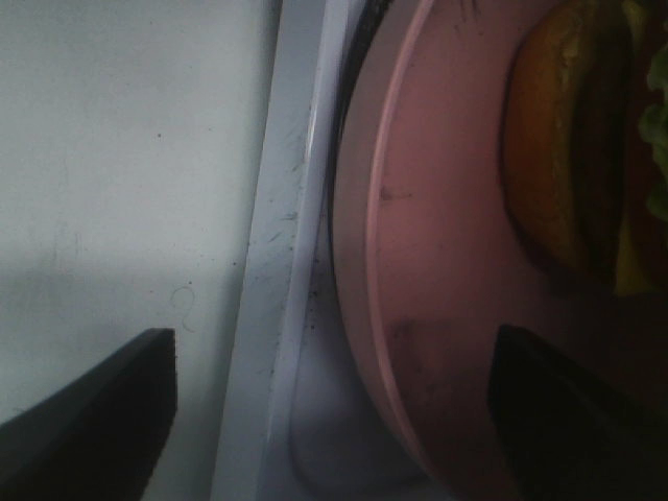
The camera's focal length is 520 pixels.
From where this photo was taken, how far away is the point at (567,481)?
From where the picture was taken, the point at (567,481) is about 8.9 cm away.
From where this photo was taken, how far away is the scuffed white sill at (283,262)?
From where the picture was taken, the scuffed white sill at (283,262) is about 16.2 cm away.
From where this photo was taken, how far away is the point at (387,113)?
From where the picture was taken, the point at (387,113) is about 12.8 cm away.
From where this photo was taken, how far away is the point at (237,92)?
From where the picture was taken, the point at (237,92) is about 18.9 cm away.
From where this photo was taken, how far away is the point at (51,383)?
From where the picture was taken, the point at (51,383) is about 16.3 cm away.
From where this photo was taken, how far away is the point at (40,340)?
From where the picture was taken, the point at (40,340) is about 16.0 cm away.
